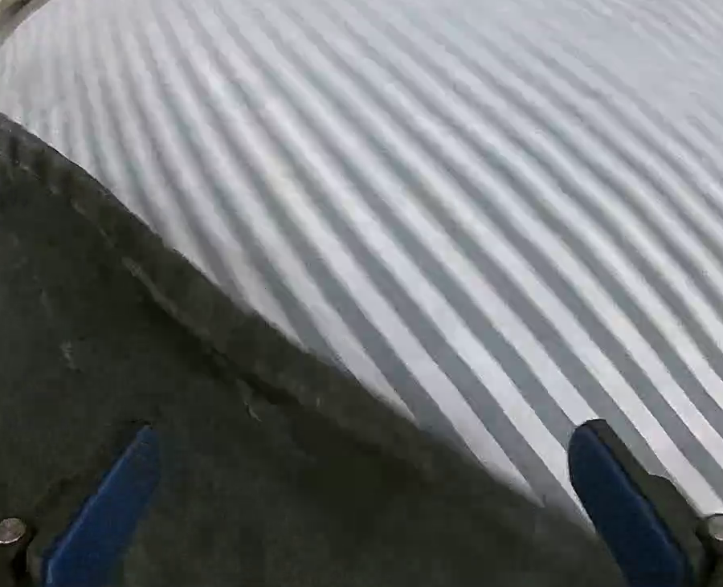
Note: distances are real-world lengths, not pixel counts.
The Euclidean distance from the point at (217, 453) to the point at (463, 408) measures 9 centimeters.
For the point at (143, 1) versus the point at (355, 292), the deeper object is the point at (143, 1).
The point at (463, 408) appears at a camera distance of 18 centimeters.
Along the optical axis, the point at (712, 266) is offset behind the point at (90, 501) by 11 centimeters.
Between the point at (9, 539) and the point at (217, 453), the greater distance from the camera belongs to the point at (217, 453).
